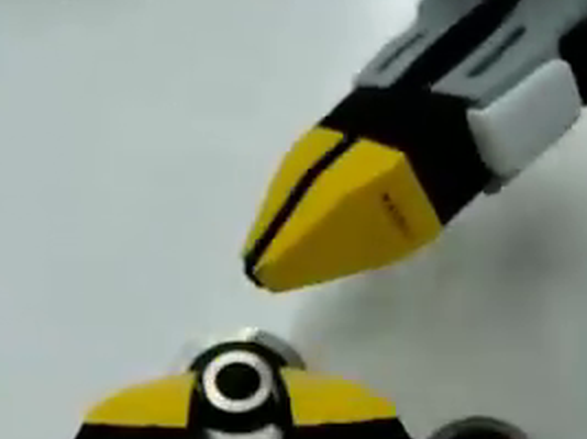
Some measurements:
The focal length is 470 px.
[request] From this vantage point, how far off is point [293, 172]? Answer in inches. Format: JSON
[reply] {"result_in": 5.3}
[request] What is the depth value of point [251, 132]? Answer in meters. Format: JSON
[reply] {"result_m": 0.252}
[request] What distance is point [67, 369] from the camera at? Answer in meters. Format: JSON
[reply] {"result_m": 0.144}
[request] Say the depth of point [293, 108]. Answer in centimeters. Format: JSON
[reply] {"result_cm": 27.3}
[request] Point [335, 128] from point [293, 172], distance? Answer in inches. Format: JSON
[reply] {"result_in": 0.8}
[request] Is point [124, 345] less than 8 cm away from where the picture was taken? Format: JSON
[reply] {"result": false}
